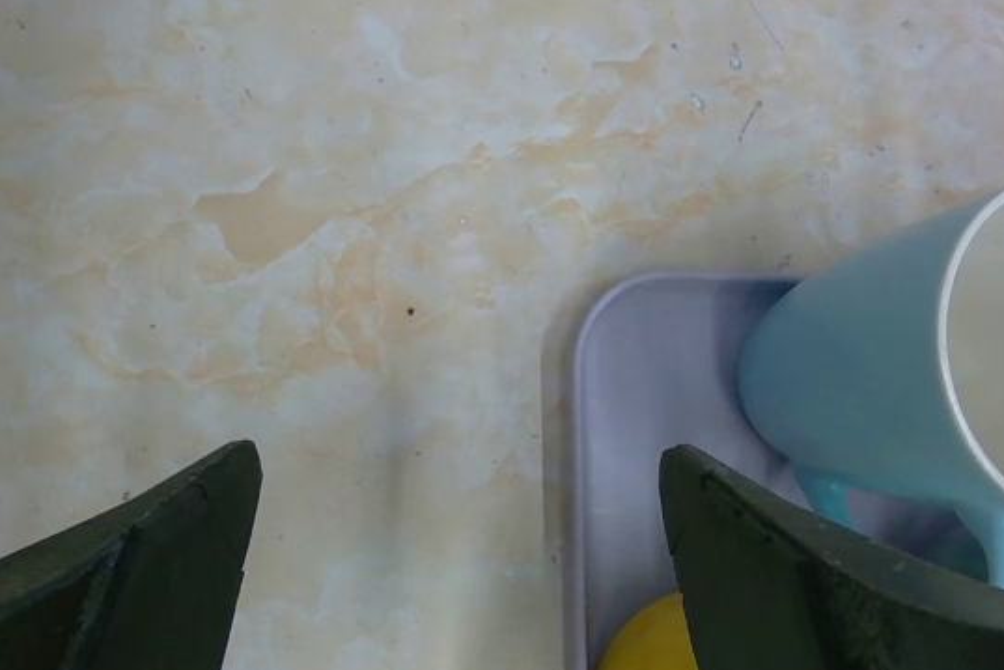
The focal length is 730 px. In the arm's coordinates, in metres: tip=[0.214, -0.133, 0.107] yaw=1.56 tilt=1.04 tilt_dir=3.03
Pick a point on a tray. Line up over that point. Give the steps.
Tray: at (663, 336)
Going straight down, the gripper lands at: (415, 474)
Error right in the picture ≈ 0.086 m
Error up in the picture ≈ 0.048 m
Picture right, in the arm's axes = (cos(yaw), sin(yaw)) = (cos(1.56), sin(1.56)) = (0.011, 1.000)
Picture up, in the arm's axes = (-sin(yaw), cos(yaw)) = (-1.000, 0.011)
Move = error right · picture right + error up · picture up = 0.086 · (0.011, 1.000) + 0.048 · (-1.000, 0.011) = (-0.047, 0.087) m
Target = tip + move = (0.214, -0.133) + (-0.047, 0.087) = (0.167, -0.046) m
Length of the move = √((-0.047)² + 0.087²) = 0.099 m
Already lined up (within 0.02 m)? 0.099 ≥ 0.02, so no
